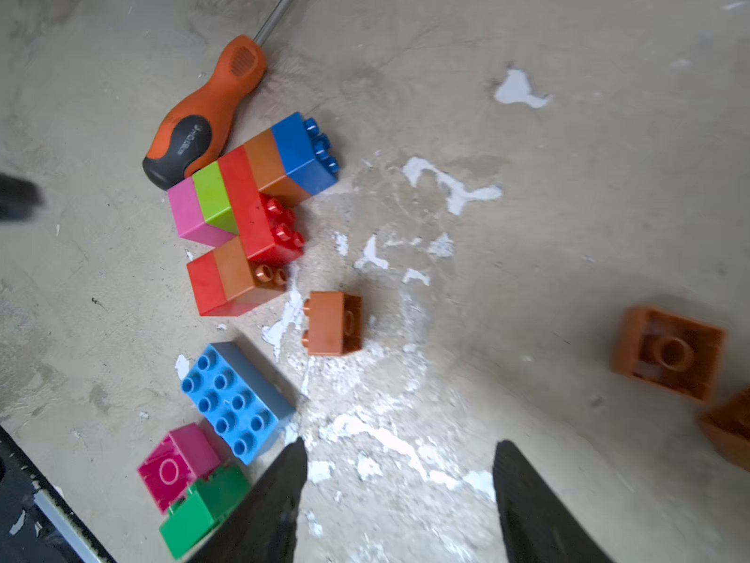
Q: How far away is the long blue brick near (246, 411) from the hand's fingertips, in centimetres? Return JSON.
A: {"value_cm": 12.5}
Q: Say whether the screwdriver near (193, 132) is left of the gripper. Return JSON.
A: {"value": true}
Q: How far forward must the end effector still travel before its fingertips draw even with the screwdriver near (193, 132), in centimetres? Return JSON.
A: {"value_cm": 15.6}
